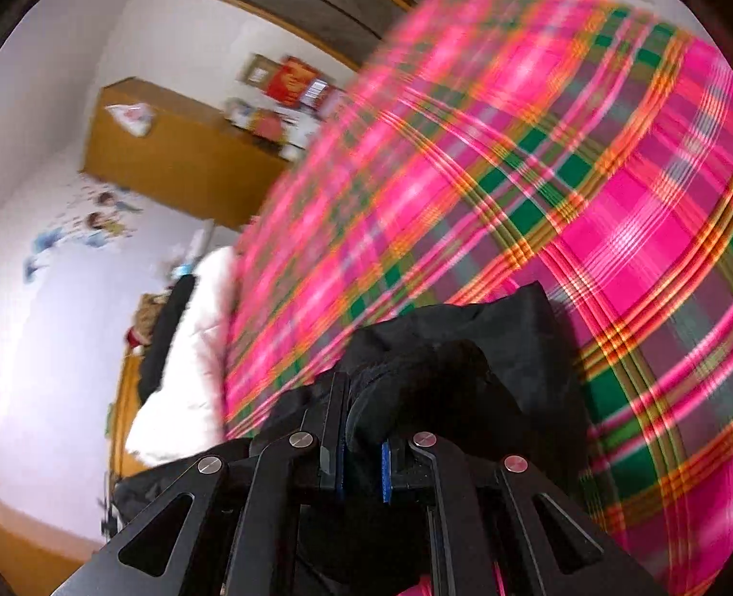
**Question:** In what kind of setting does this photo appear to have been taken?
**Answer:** An indoor bedroom

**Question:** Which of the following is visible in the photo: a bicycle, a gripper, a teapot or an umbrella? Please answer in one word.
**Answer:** Gripper

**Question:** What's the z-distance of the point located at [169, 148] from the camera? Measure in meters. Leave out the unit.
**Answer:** 1.69

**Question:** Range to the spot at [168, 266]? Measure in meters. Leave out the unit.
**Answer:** 1.64

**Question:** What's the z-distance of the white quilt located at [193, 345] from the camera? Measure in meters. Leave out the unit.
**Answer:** 0.89

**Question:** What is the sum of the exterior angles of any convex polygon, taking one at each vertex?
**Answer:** The exterior angles of any convex polygon sum to 360 degrees.

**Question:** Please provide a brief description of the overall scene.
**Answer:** The view is tilted and shows a brightly coloured plaid cloth spread over a broad surface, with a dark piece of fabric at the gripper. A puffy white item lies beyond the cloth, and a brown piece of furniture stands near a pale wall. Assorted small items are visible in the blurred background.

